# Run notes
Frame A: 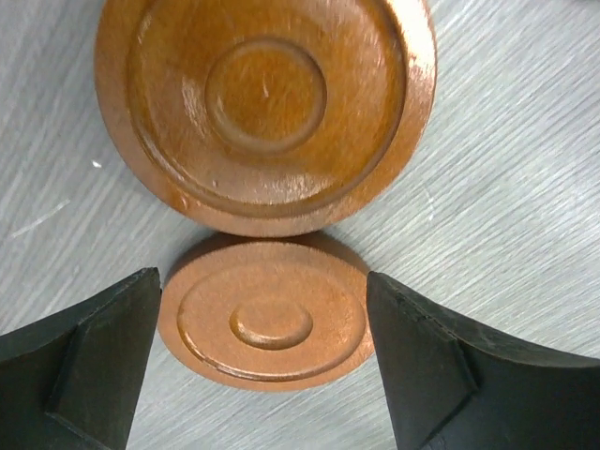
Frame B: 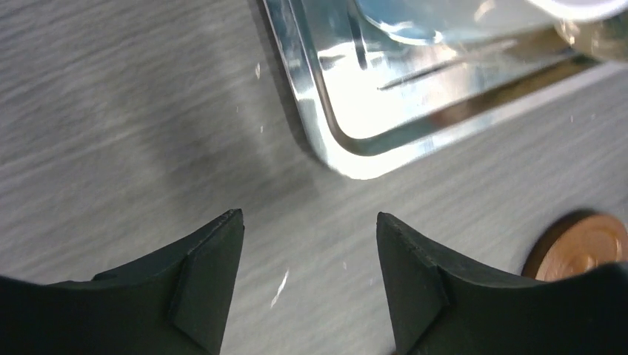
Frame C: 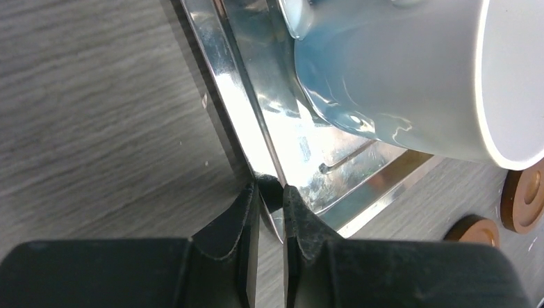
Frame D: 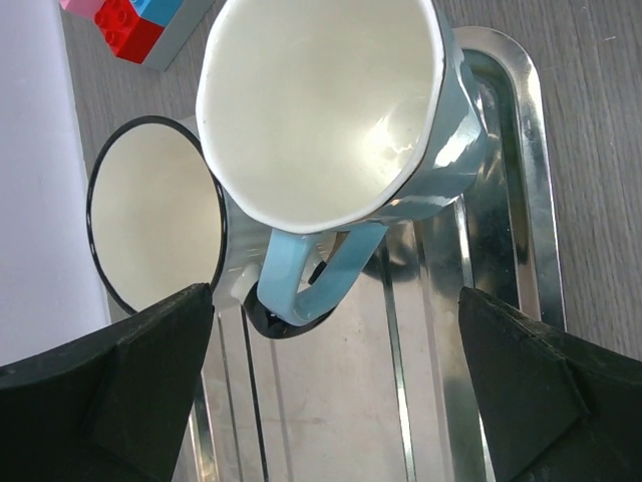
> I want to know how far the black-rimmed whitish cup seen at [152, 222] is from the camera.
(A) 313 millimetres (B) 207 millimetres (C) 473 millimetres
B
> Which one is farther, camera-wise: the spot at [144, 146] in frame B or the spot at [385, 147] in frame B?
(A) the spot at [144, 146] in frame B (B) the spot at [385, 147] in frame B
B
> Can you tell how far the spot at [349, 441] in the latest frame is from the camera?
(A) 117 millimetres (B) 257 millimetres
B
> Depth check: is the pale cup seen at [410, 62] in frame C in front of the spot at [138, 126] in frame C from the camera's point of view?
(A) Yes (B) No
A
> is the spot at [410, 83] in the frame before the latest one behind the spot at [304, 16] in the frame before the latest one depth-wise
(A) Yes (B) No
B
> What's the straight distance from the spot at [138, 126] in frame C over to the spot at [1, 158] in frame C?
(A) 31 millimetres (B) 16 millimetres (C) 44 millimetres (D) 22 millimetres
C
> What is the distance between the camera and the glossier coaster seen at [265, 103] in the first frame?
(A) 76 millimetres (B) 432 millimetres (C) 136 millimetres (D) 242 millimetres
C
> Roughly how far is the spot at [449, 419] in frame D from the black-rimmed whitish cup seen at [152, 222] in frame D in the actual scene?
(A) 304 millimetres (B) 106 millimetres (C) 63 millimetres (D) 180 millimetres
D
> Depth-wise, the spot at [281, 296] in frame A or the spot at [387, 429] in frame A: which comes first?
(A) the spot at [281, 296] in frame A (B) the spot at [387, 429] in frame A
A
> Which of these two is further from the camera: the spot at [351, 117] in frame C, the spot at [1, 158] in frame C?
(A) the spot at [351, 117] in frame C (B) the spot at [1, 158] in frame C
A
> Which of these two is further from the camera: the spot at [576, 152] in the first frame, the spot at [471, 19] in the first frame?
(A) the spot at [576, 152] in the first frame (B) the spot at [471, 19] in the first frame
A
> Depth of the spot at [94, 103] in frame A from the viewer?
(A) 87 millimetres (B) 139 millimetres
B
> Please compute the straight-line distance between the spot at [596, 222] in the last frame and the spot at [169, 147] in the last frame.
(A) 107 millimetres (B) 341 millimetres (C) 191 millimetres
C
